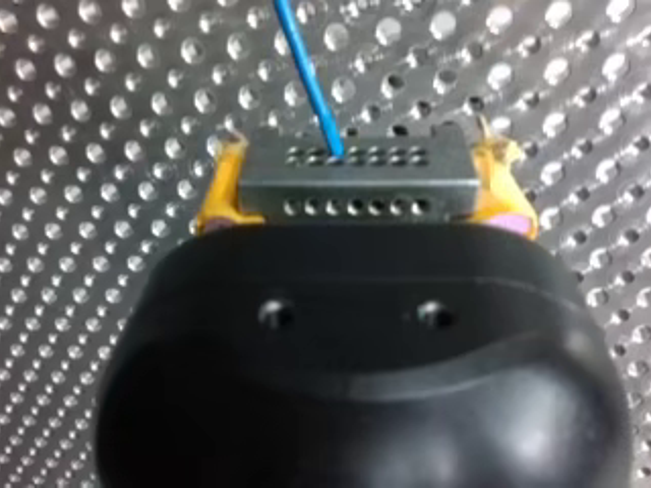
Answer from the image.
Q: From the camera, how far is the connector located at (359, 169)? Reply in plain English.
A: Looking through the camera, the connector located at (359, 169) is about 123 mm away.
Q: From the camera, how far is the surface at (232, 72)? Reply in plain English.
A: The depth of the surface at (232, 72) is 251 mm.
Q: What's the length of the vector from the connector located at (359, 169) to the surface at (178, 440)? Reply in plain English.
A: The segment joining the connector located at (359, 169) and the surface at (178, 440) has a length of 68 mm.
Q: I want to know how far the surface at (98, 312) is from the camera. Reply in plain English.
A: The surface at (98, 312) lies at roughly 342 mm from the camera.
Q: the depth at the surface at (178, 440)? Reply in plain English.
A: From where the picture was taken, the surface at (178, 440) is about 73 mm away.
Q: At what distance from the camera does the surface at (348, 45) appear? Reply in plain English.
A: Along the camera's viewing axis, the surface at (348, 45) is 235 mm out.
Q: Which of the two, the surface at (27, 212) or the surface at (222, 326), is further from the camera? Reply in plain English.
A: Of the surface at (27, 212) and the surface at (222, 326), the more distant from the viewpoint is the surface at (27, 212).
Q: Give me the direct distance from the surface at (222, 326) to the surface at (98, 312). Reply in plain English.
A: The estimated distance from the surface at (98, 312) to the surface at (222, 326) is 289 mm.
